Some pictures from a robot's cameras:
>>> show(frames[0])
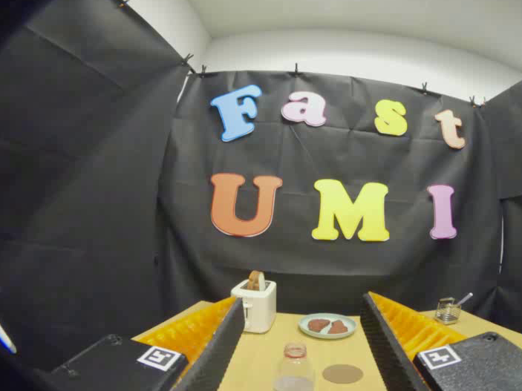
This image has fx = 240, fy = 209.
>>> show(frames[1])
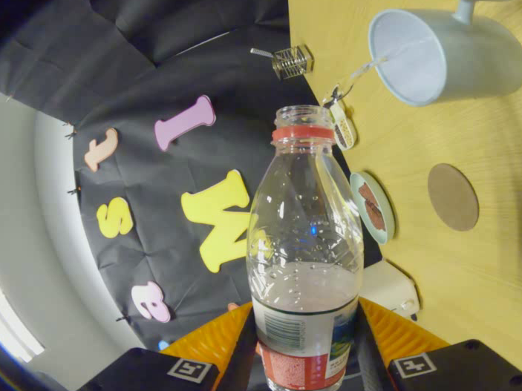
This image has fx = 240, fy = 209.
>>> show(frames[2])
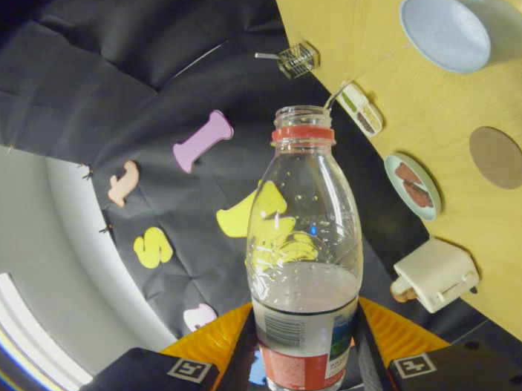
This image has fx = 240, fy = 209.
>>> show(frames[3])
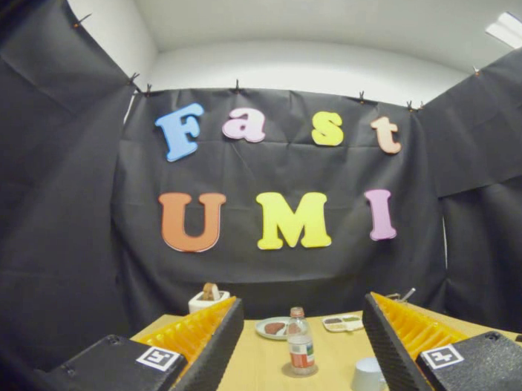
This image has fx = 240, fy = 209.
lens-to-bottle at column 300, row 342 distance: 43 centimetres
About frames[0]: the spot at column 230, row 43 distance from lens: 176 centimetres
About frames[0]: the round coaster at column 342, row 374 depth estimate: 38 centimetres
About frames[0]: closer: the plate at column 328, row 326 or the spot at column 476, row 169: The plate at column 328, row 326
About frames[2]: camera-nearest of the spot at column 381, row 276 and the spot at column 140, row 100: The spot at column 381, row 276
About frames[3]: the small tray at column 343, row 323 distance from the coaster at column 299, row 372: 44 centimetres
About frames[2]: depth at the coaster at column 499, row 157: 16 centimetres
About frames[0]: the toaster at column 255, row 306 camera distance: 66 centimetres
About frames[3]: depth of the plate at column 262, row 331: 77 centimetres
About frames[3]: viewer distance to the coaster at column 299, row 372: 43 centimetres
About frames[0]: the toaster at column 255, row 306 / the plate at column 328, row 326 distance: 29 centimetres
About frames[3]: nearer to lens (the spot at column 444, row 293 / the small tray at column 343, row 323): The small tray at column 343, row 323
